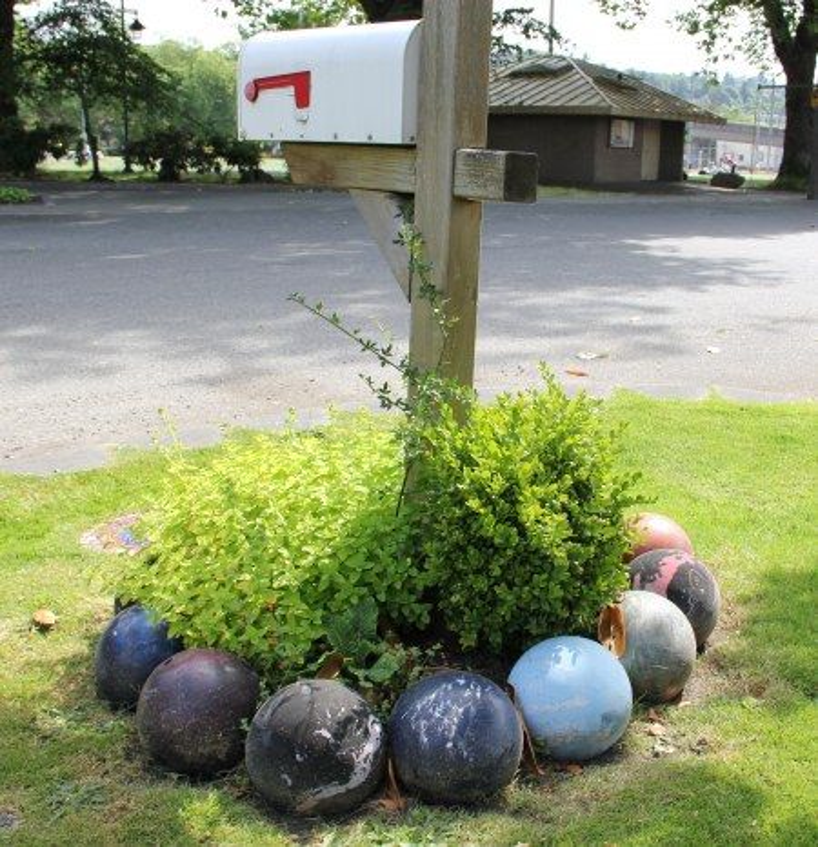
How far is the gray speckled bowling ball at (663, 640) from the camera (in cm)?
363.7
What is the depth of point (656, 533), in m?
4.346
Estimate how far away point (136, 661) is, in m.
3.582
